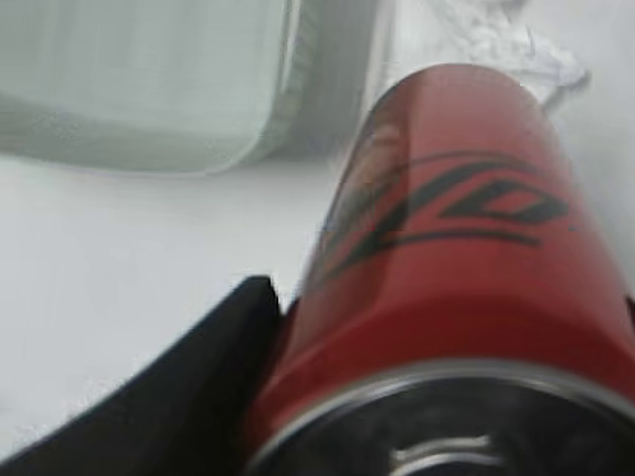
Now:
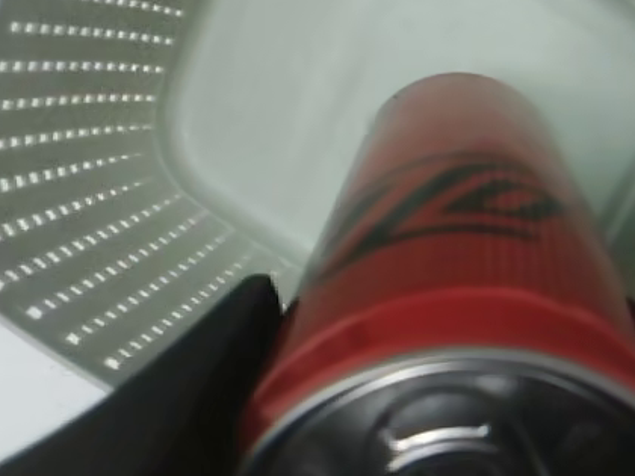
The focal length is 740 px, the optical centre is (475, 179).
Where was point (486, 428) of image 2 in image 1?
moved
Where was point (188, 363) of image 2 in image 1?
on the gripper
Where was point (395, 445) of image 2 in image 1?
moved
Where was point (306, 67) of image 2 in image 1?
out of view
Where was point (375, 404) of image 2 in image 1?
moved
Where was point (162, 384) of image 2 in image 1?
on the gripper
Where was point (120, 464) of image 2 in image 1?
on the gripper
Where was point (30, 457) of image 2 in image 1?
on the gripper
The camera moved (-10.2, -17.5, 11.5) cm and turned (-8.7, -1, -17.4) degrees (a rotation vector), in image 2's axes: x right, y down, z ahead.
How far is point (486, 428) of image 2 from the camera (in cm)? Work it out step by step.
Same point in image 1: it moved, so can't triangulate
Depth by eye ≈ 7.5 cm
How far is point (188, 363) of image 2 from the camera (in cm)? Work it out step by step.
Same point in image 1: it moves with the camera, so can't triangulate
Depth by eye ≈ 9.0 cm
